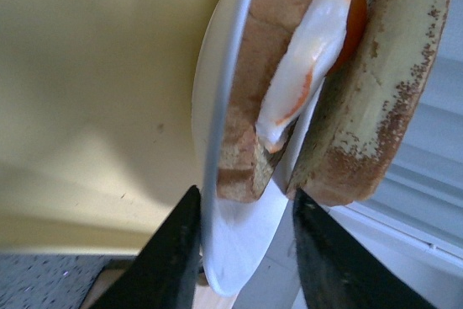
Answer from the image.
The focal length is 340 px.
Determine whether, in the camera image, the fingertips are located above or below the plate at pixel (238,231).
above
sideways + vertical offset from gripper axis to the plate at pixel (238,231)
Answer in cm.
0.1 cm to the left / 2.6 cm down
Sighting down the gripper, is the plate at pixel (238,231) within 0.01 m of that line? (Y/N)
N
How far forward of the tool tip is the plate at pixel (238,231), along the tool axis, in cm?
1.2 cm
